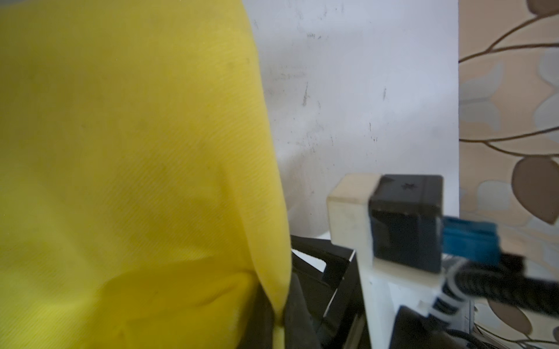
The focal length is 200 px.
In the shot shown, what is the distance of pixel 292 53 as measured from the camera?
0.18 metres

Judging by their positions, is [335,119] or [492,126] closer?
[335,119]

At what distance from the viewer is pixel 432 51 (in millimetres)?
271

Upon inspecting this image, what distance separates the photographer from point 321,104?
204mm

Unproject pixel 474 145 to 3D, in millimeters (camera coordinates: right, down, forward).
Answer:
(377, -51, 375)

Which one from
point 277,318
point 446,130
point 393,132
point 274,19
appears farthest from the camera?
point 446,130

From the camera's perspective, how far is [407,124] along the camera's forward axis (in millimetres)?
268

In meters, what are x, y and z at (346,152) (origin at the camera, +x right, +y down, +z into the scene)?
(0.079, -0.023, 0.228)

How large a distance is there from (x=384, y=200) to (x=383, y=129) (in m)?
0.20

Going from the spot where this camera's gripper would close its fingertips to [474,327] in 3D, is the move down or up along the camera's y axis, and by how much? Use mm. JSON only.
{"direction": "down", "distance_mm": 314}

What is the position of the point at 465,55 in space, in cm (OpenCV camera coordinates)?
(31.9, -19.0, 33.2)

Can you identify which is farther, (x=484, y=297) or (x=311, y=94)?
(x=311, y=94)

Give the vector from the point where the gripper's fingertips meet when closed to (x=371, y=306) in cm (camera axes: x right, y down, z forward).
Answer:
(4.8, 1.2, 0.5)

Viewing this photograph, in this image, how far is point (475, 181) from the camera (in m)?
0.39

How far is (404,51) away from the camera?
0.25 m

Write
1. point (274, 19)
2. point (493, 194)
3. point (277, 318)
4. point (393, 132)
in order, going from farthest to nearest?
1. point (493, 194)
2. point (393, 132)
3. point (274, 19)
4. point (277, 318)

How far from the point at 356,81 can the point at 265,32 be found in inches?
4.44

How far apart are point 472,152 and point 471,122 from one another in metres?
0.06

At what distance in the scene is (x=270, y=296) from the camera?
7.6 cm

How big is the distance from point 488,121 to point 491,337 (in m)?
0.49

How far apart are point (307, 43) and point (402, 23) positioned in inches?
5.75

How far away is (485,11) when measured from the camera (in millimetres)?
300

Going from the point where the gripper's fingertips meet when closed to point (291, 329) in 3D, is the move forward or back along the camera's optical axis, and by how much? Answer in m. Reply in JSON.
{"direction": "back", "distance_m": 0.032}

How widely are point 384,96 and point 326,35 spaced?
4.09 inches

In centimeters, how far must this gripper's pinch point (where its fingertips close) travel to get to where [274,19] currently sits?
19.4

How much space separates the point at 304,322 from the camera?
0.212ft

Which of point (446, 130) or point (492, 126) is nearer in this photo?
point (446, 130)
